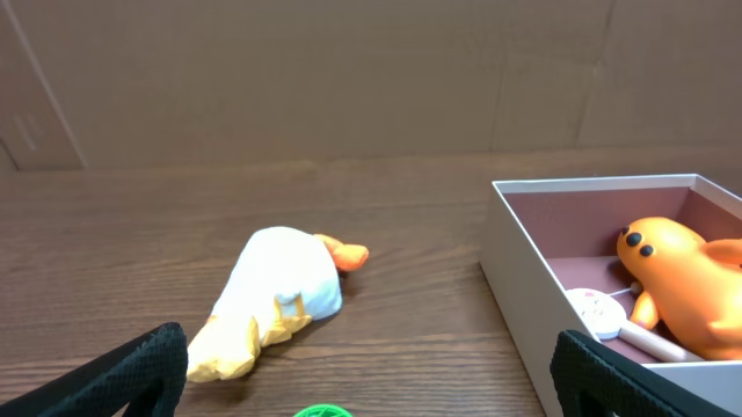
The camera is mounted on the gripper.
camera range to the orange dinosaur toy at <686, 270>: 28 cm
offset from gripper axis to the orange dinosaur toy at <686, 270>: 24 cm to the right; 9 cm down
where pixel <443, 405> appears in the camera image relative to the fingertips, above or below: below
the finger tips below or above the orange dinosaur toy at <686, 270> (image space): below
